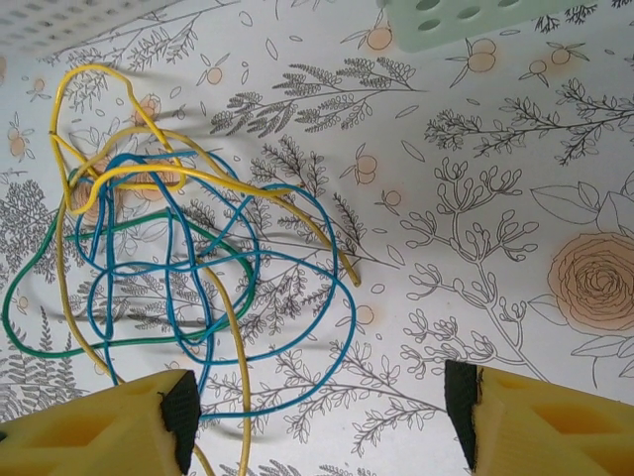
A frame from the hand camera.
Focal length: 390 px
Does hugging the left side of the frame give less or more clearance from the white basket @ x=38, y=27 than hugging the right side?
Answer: Less.
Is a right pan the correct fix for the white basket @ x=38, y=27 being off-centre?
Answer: No.
